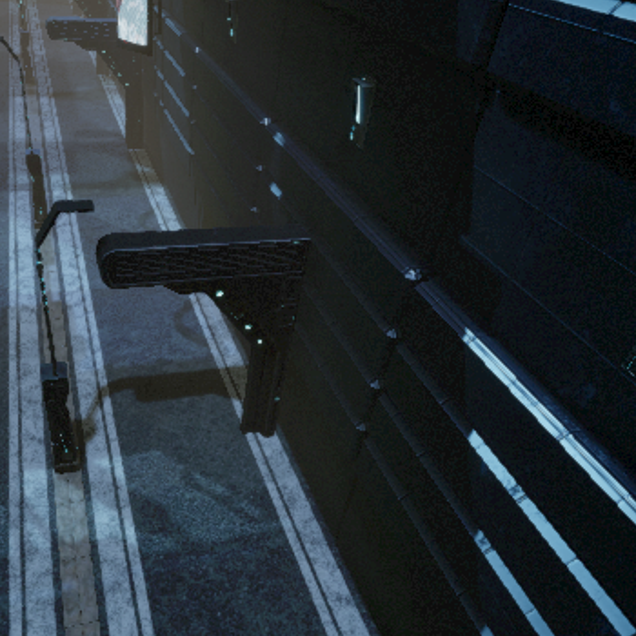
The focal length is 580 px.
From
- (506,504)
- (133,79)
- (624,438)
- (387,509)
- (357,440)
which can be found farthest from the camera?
(133,79)

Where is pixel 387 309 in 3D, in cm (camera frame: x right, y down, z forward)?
(91, -8, 825)

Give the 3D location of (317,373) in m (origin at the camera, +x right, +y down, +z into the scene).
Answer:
(-0.06, 1.04, 10.61)

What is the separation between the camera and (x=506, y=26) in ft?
19.7

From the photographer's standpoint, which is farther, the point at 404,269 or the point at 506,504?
the point at 404,269

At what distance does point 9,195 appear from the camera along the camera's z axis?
20.5m

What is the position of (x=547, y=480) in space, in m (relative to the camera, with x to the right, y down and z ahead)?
(2.18, 1.59, 5.83)

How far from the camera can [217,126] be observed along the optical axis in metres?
15.1

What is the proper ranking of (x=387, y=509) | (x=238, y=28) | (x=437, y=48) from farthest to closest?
(x=238, y=28), (x=387, y=509), (x=437, y=48)

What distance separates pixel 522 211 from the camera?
20.5 feet

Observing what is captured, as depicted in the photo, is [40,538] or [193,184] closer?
[40,538]

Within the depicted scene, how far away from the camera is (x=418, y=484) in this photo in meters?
7.85

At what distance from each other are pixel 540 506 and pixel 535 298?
2100 mm

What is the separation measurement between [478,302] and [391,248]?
1.77 m

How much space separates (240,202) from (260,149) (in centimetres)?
170

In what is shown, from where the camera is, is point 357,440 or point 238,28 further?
point 238,28

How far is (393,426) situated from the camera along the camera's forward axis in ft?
27.3

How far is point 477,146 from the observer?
6.79m

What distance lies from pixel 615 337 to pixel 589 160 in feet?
5.03

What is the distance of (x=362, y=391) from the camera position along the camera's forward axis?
358 inches

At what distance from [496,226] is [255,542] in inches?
287

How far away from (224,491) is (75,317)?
710 cm

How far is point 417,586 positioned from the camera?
8.47 m
